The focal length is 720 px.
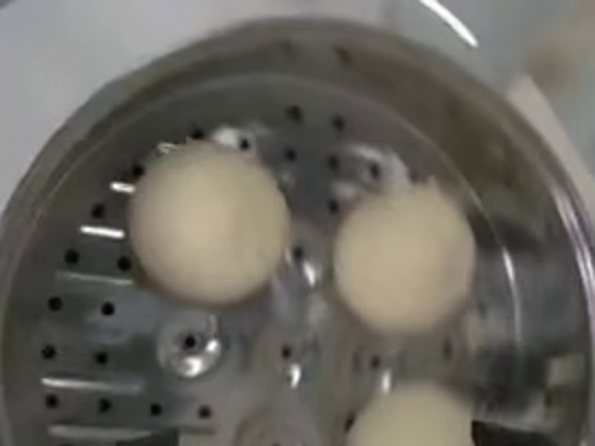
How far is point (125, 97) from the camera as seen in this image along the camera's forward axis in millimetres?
296

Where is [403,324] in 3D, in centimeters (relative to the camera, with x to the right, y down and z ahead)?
(5.4, 5.2, 36.8)

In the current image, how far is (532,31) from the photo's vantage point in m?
0.612

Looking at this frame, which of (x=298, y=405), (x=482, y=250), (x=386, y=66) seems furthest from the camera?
(x=482, y=250)

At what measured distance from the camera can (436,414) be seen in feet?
1.179

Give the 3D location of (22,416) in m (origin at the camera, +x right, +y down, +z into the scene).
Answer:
(-0.130, 0.092, 0.334)

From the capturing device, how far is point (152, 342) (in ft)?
1.172

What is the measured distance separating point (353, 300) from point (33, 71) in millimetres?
281

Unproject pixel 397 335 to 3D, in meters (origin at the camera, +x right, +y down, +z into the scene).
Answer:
(0.055, 0.063, 0.398)

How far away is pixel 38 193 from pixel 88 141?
0.047 meters

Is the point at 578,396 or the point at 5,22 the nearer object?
the point at 578,396

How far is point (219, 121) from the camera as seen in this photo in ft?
1.230

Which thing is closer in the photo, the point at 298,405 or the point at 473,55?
the point at 298,405

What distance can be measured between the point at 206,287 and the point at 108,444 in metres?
0.095

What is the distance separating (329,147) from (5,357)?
0.195m

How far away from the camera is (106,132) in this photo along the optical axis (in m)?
0.342

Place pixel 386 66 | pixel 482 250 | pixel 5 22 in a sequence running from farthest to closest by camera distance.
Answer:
pixel 5 22 > pixel 482 250 > pixel 386 66

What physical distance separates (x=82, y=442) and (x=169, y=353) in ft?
0.197

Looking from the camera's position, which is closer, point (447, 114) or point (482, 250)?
point (447, 114)

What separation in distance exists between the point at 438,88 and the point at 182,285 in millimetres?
153

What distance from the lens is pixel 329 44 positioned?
0.323m

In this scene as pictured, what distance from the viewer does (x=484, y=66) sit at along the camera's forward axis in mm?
597

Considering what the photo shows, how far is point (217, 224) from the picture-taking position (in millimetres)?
325
